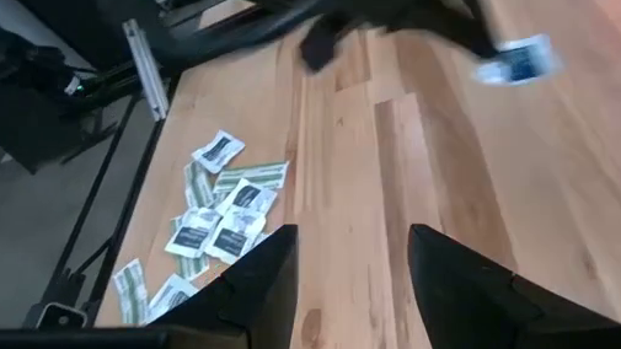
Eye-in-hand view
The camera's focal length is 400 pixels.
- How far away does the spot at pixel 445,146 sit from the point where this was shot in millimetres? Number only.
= 346
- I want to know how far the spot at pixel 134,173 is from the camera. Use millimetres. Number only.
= 548
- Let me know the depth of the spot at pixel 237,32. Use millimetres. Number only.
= 625
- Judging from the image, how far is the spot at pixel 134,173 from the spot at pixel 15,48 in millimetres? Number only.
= 344
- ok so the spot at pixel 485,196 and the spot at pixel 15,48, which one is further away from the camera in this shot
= spot at pixel 15,48
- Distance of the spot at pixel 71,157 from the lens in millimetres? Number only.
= 2670
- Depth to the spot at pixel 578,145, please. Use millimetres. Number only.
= 292
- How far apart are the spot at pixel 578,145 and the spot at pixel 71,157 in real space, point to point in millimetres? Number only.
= 2975
